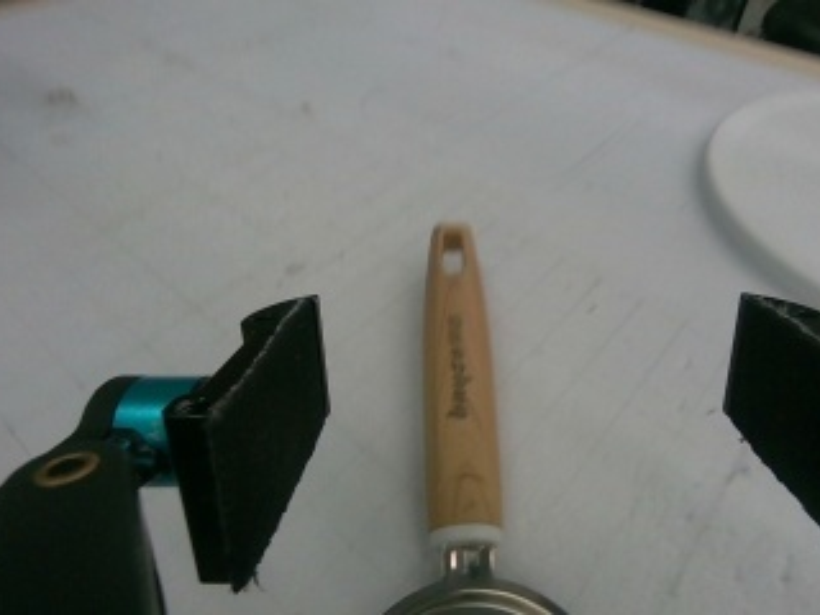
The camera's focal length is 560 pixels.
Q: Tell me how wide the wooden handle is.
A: Best guess: 0.8 in.
